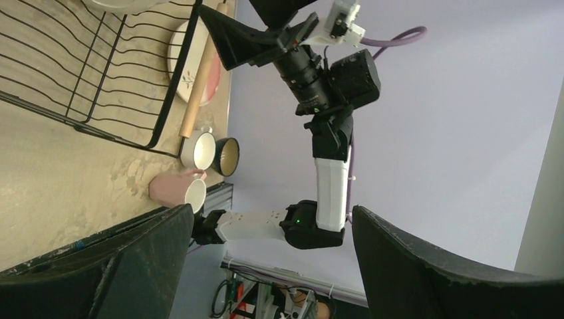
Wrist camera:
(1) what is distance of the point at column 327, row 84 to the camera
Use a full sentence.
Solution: The range from the camera to the point at column 327, row 84 is 41.9 centimeters.
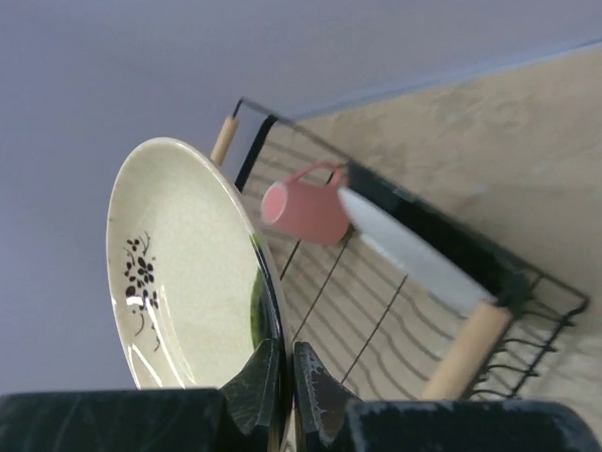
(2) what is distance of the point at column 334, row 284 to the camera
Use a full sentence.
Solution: The range from the camera to the point at column 334, row 284 is 63.8 centimeters.
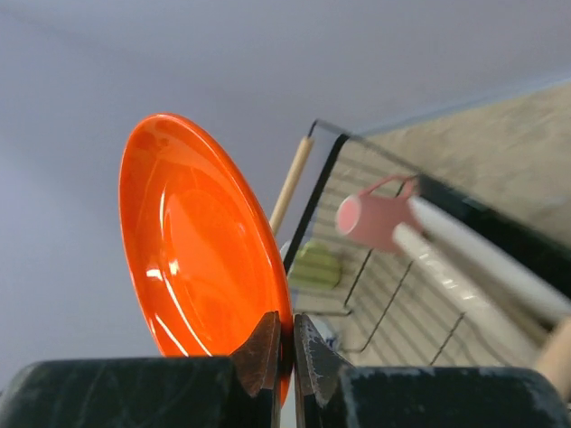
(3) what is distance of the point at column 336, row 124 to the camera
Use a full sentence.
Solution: The range from the camera to the point at column 336, row 124 is 84.2 centimeters.
